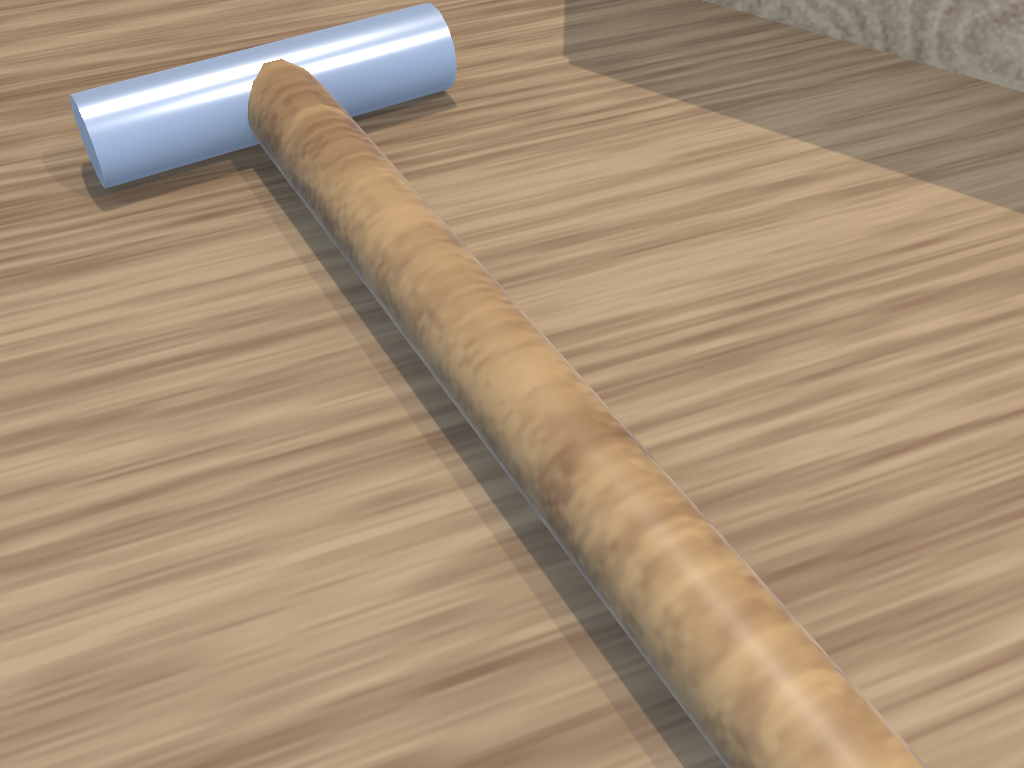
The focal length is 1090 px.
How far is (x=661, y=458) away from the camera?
0.24 m

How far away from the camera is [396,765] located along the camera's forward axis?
0.617ft

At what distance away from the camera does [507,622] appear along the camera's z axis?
0.21m

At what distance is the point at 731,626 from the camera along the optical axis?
17.8cm

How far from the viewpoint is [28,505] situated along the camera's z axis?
229 millimetres

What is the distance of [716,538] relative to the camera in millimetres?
194

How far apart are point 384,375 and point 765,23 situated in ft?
0.70

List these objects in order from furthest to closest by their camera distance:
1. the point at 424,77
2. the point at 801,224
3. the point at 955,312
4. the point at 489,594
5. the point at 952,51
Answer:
the point at 952,51
the point at 424,77
the point at 801,224
the point at 955,312
the point at 489,594

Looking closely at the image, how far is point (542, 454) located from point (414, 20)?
17.5 centimetres

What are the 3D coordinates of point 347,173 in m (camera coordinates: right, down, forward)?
(-0.041, -0.053, 0.273)

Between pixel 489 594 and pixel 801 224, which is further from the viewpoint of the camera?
pixel 801 224

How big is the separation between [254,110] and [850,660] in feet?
0.70

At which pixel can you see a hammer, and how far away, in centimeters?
(505,377), 22.2 centimeters

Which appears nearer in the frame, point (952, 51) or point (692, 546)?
point (692, 546)

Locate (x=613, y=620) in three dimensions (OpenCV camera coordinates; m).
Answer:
(0.020, 0.046, 0.209)

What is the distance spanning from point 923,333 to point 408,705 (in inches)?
6.14

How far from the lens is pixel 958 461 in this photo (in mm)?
237

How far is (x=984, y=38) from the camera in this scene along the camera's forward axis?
345 millimetres
